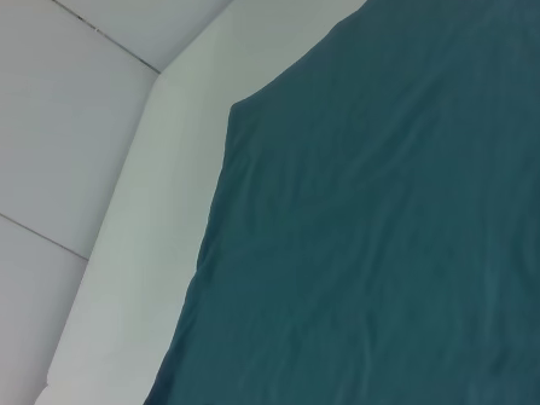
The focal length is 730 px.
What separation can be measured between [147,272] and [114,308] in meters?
0.073

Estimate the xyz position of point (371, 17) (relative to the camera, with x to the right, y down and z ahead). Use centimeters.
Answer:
(9.7, -17.7, 71.1)

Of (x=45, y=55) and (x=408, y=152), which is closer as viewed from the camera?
(x=408, y=152)

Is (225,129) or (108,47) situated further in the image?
(108,47)

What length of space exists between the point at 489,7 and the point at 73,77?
0.777 meters

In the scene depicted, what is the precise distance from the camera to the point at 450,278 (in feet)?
1.441

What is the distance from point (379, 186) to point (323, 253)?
0.067m

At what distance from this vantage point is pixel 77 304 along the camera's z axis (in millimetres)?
1012

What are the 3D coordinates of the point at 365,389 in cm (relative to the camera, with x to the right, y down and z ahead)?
(5.8, 11.4, 44.8)

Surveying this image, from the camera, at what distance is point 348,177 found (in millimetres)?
594

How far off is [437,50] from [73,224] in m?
0.680

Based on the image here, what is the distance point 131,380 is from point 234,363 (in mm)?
193

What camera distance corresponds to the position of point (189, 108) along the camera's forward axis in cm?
104.6

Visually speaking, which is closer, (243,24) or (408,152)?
(408,152)

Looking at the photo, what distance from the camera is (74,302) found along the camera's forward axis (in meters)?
1.025

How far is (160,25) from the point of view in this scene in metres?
1.197

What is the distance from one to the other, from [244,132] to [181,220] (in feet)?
0.420

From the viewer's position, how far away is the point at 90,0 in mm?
1161

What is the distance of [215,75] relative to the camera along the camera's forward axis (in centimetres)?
102.4

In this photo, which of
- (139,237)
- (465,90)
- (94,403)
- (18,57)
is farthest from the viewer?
(18,57)

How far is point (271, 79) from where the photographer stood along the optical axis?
843 millimetres

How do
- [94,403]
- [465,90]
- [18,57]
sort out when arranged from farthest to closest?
[18,57] > [94,403] > [465,90]

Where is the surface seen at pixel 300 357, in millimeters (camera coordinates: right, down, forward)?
(21, 110, 519)
